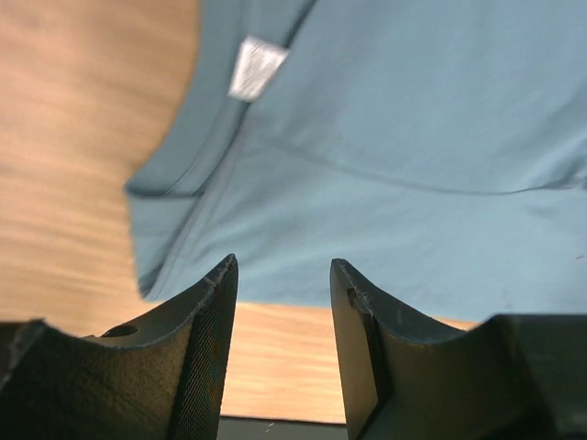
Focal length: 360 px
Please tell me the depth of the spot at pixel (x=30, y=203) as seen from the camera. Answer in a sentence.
The distance from the camera to the spot at pixel (x=30, y=203) is 17.8 cm.
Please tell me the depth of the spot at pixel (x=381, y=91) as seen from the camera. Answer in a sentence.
The distance from the camera to the spot at pixel (x=381, y=91) is 19.2 cm.
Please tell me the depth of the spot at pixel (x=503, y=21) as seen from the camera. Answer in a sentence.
The distance from the camera to the spot at pixel (x=503, y=21) is 19.0 cm.
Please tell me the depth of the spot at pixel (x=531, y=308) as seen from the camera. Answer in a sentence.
The distance from the camera to the spot at pixel (x=531, y=308) is 29.7 cm.
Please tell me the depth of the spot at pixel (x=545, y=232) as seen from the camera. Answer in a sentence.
The distance from the camera to the spot at pixel (x=545, y=232) is 26.3 cm.
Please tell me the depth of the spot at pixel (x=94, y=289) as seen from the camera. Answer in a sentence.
The distance from the camera to the spot at pixel (x=94, y=289) is 20.5 cm.
